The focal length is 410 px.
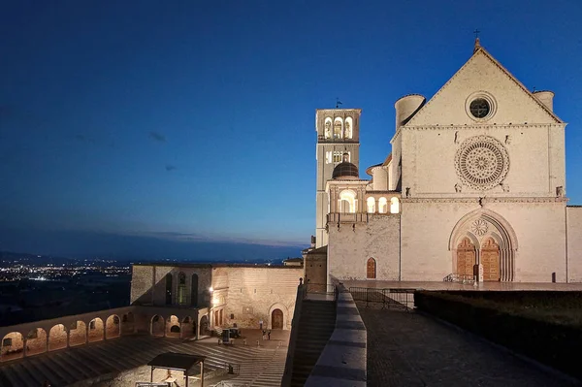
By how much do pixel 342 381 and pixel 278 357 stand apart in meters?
25.8

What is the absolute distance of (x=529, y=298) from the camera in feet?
60.6

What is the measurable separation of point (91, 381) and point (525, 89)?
32324 mm

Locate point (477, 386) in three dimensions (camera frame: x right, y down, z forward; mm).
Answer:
(3052, 3155, 6629)

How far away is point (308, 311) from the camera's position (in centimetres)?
1573

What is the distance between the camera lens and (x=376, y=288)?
68.3 ft

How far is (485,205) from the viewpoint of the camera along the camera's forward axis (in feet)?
88.4

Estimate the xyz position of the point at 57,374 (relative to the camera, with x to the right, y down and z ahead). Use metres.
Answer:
(-14.19, 11.03, 24.67)

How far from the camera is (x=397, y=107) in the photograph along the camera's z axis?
31938 millimetres

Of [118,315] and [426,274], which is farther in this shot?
[118,315]

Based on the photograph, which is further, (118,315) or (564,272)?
(118,315)

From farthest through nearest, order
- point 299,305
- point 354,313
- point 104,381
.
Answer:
1. point 104,381
2. point 299,305
3. point 354,313

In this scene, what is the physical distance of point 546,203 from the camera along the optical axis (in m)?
26.6

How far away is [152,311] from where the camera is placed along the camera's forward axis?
1415 inches

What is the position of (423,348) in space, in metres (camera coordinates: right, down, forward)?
(3.06, 3.58, 9.37)

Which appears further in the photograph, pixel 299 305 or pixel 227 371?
pixel 227 371

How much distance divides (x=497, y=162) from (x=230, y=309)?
2518cm

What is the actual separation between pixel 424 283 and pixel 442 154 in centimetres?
877

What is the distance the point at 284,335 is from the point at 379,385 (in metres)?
29.8

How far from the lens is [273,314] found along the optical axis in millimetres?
36812

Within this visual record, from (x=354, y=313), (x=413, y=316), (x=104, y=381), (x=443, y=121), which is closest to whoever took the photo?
(x=354, y=313)

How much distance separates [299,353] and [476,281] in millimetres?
17795

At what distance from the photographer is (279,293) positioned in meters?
36.6
